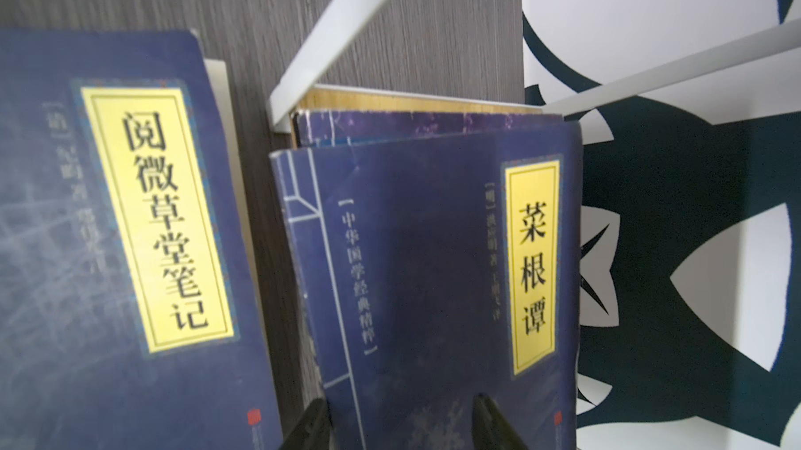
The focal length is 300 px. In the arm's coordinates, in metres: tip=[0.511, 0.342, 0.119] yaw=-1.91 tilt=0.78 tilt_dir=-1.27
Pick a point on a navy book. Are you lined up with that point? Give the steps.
Navy book: at (414, 269)
Going straight down, the gripper lands at: (380, 392)
Offset right in the image ≈ 0.011 m
Offset up in the image ≈ 0.039 m
Image right, in the arm's axes = (cos(yaw), sin(yaw)) = (cos(-1.91), sin(-1.91)) = (-0.333, -0.943)
Image up, in the arm's axes = (-sin(yaw), cos(yaw)) = (0.943, -0.333)
Move = offset right × image right + offset up × image up = 0.011 × (-0.333, -0.943) + 0.039 × (0.943, -0.333) = (0.033, -0.023) m
New position = tip + move = (0.511, 0.342) + (0.033, -0.023) = (0.544, 0.319) m
Distance to move = √(0.033² + (-0.023)²) = 0.040 m
Lined up (within 0.02 m)? 0.040 ≥ 0.02, so no
